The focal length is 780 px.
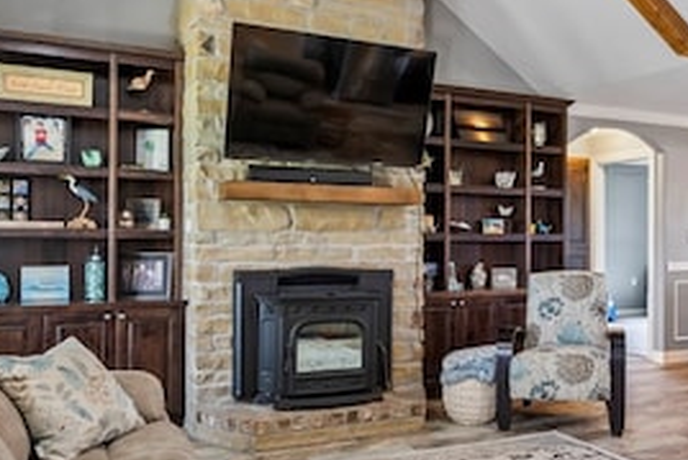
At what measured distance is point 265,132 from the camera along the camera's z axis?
194 inches

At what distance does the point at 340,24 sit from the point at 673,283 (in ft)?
13.8

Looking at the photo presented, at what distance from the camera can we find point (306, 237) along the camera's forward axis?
16.9 ft

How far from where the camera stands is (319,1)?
522cm

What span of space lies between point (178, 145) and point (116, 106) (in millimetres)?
420

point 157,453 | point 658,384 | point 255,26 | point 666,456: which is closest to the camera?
point 157,453

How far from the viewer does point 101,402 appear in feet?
9.59

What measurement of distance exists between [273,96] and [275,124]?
0.57 ft

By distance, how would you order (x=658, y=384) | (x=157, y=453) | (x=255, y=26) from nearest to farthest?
(x=157, y=453) → (x=255, y=26) → (x=658, y=384)

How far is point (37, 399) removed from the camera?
9.00 ft

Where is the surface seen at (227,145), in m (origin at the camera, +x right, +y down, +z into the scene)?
(-0.67, -0.51, 4.89)

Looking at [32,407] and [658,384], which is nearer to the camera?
[32,407]

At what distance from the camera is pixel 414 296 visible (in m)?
5.39

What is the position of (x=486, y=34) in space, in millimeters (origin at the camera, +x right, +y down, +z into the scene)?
(1178, -1583, 6207)

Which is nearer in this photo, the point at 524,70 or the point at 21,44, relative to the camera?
the point at 21,44

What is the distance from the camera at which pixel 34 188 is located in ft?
16.9

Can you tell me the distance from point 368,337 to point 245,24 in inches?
81.7

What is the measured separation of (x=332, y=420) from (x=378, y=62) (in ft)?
7.51

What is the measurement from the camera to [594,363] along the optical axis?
181 inches

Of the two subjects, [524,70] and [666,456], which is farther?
[524,70]

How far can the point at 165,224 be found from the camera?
5219 millimetres

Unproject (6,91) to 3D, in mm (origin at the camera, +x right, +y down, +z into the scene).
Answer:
(-1924, -811, 4968)

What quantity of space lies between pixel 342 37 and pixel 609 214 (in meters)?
6.19
